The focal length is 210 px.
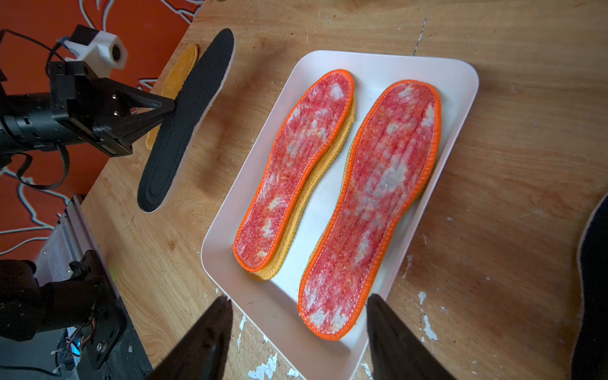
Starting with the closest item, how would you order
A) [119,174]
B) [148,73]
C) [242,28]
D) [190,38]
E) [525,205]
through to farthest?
[525,205] < [242,28] < [119,174] < [190,38] < [148,73]

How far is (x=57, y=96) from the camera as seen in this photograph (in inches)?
8.48

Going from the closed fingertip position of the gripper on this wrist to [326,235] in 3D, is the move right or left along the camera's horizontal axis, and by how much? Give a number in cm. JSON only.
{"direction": "right", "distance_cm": 2.8}

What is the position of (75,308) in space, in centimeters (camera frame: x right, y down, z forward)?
(-32.8, 17.2, 31.5)

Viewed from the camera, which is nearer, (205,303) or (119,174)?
(205,303)

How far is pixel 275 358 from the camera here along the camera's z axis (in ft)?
0.698

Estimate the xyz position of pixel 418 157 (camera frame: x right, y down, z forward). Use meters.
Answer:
(0.107, -0.022, 0.188)

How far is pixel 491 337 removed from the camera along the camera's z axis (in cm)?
15.3

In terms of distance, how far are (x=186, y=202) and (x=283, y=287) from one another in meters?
0.209

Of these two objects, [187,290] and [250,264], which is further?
[187,290]

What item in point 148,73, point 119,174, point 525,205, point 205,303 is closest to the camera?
point 525,205

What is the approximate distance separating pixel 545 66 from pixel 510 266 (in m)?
0.167

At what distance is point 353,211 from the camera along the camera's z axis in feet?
0.663

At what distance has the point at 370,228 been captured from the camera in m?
0.191

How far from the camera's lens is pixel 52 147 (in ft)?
0.812

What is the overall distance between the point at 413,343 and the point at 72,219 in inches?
27.63

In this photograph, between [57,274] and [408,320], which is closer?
[408,320]

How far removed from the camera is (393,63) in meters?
0.215

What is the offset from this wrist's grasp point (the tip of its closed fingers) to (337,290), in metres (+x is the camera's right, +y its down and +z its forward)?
(0.035, 0.036, 0.093)

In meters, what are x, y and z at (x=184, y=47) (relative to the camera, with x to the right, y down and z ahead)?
(-0.270, -0.307, 0.510)

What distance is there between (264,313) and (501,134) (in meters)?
0.264

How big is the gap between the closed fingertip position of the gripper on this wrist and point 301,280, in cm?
11.7

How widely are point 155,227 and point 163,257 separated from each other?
0.057 meters

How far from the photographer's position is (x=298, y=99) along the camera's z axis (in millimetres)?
276

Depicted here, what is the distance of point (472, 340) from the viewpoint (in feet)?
0.514

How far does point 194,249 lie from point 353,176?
24.0 cm

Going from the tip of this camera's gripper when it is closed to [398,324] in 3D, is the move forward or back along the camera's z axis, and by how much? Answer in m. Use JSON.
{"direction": "back", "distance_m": 0.022}
